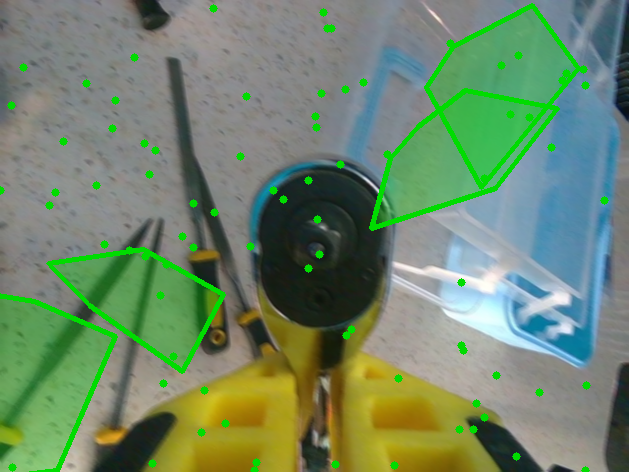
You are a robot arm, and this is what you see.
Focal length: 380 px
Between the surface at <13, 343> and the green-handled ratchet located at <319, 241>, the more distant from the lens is the surface at <13, 343>.
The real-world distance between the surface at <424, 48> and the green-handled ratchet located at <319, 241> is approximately 34.1 centimetres.
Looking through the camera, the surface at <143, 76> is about 21.6 centimetres away.
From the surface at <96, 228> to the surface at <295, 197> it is 17.0 centimetres.
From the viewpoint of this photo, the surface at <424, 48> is 34.8 centimetres away.
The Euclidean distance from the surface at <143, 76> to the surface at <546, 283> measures 25.8 centimetres.
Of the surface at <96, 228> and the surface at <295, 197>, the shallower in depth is the surface at <295, 197>.
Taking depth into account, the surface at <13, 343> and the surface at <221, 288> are 10.4 centimetres apart.
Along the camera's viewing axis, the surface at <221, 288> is 23.5 centimetres out.
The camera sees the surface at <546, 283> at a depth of 21.7 centimetres.
